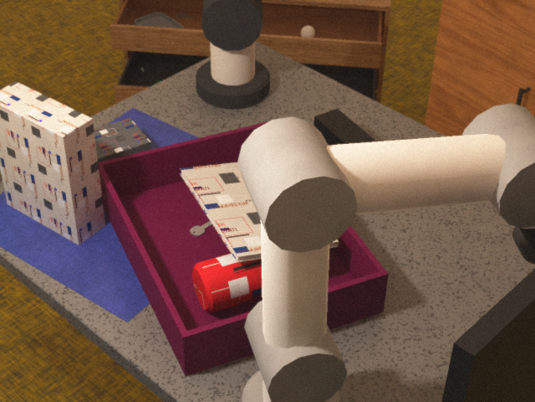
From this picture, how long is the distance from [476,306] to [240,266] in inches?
13.66

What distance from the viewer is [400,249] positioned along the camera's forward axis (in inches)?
57.91

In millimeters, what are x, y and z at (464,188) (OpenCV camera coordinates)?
(208, -14, 1010)

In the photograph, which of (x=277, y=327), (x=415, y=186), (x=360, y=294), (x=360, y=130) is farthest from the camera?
(x=360, y=130)

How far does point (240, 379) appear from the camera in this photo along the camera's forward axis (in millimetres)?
1266

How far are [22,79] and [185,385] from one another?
2.354 metres

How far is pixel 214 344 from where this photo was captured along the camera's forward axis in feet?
4.116

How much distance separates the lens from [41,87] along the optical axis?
131.57 inches

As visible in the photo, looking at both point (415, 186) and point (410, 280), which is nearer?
point (415, 186)

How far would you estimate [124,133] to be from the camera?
1608 mm

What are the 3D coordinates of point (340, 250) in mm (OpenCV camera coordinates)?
(109, 74, 1433)

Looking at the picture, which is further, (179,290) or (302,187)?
(179,290)

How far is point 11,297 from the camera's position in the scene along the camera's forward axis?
8.355 ft

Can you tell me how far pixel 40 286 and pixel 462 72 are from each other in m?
1.323

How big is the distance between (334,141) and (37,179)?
0.489 metres

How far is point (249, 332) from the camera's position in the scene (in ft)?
3.788

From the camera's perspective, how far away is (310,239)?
3.163 feet
